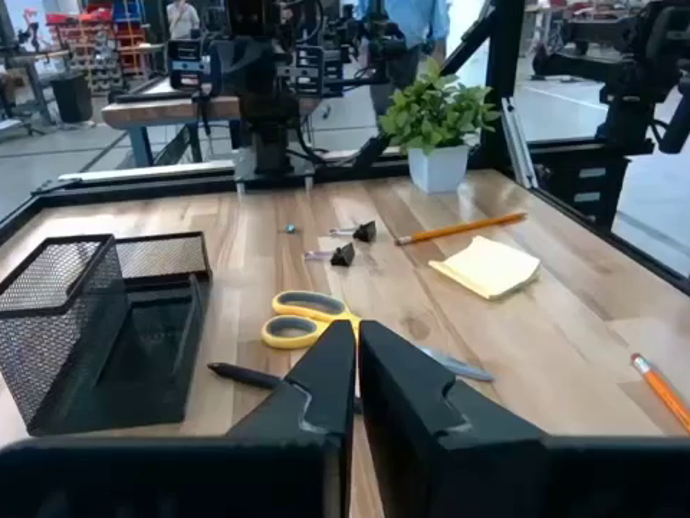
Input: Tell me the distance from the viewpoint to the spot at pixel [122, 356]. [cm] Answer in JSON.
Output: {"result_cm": 35}
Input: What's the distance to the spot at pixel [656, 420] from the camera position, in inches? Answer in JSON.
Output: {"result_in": 12}
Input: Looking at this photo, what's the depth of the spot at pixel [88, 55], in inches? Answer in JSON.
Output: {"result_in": 186}
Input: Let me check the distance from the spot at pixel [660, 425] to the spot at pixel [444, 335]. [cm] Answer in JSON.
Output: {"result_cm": 15}
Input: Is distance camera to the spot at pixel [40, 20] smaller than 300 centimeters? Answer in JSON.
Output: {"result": false}
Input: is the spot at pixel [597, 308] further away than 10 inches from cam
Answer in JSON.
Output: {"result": true}
